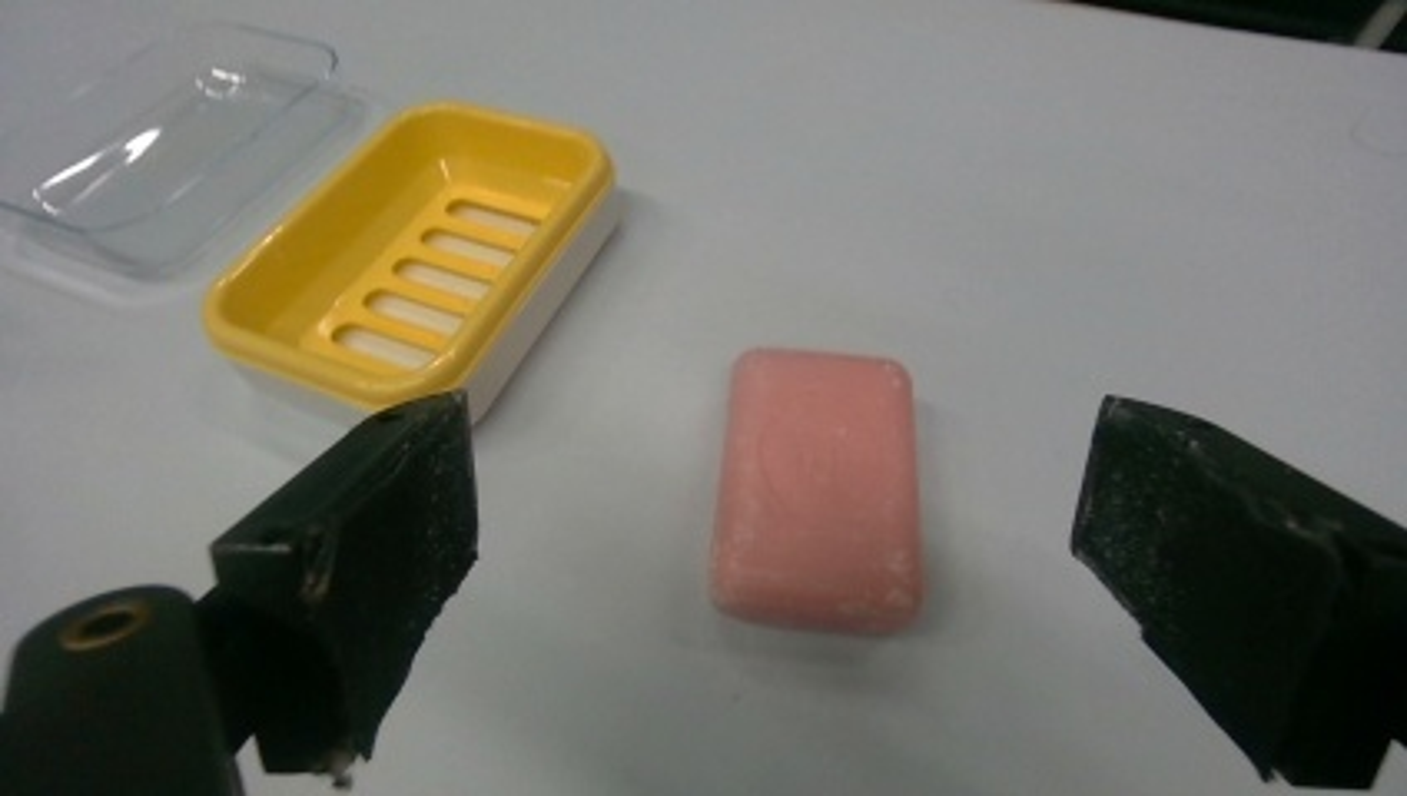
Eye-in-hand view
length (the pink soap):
0.077 metres
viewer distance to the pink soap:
0.185 metres
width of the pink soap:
0.051 metres
